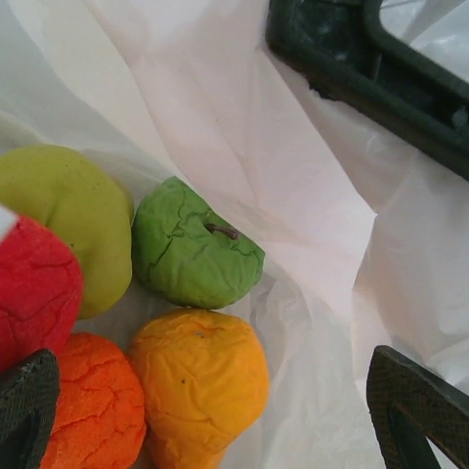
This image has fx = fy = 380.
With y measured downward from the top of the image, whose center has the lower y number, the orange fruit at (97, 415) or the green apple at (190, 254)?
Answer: The green apple.
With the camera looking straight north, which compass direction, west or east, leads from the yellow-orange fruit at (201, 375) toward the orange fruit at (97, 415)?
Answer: West.
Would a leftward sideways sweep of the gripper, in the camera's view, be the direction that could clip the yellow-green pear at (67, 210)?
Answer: Yes.
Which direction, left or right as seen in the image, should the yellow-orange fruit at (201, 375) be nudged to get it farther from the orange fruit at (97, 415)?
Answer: Right.
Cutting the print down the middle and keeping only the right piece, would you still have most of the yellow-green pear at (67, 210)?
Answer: No.
